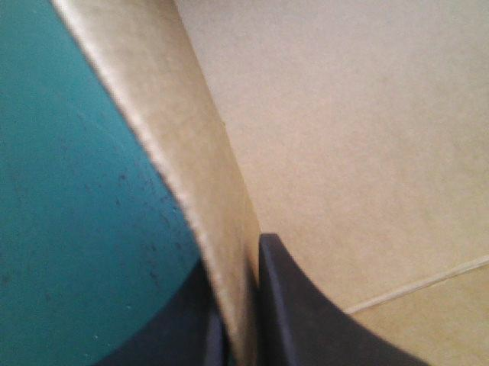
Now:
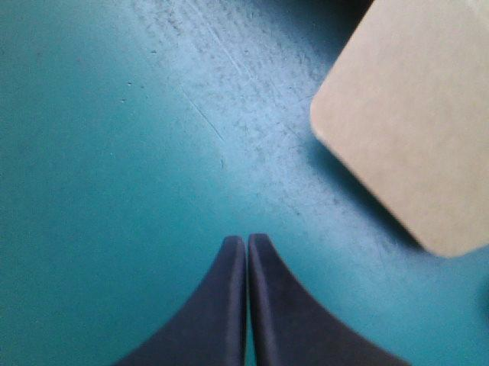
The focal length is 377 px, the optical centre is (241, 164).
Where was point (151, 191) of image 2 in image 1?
out of view
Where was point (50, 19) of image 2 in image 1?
[11, 248]
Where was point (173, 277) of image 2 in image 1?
out of view
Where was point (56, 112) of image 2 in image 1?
out of view
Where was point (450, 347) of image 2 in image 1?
out of view
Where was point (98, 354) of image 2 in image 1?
out of view
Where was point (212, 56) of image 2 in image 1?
hidden
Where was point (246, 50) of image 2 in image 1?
hidden
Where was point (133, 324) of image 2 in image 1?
out of view
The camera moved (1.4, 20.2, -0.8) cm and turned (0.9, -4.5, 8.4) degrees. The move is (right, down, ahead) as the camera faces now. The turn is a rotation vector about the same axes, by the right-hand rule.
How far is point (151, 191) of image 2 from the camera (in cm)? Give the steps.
Match in image 1: out of view, so can't triangulate
Depth: about 26.5 cm
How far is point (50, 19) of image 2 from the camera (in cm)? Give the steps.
Match in image 1: (11, 248)
Lens distortion: small
Corrected for the turn = (11, 248) rotated by (-0.9, 4.5, -8.4) degrees = (63, 280)
Shift in y = 280 - 19 = 261 px
Pixels from centre = 280 - 164 = 116 px
Depth = (focal length * move down - pixels from centre * move ahead) / shift = (377 * 20.2 - 116 * (-0.8)) / 261 = (7615.4 - (-92.8)) / 261 = 7708.2 / 261 = 29.5 cm
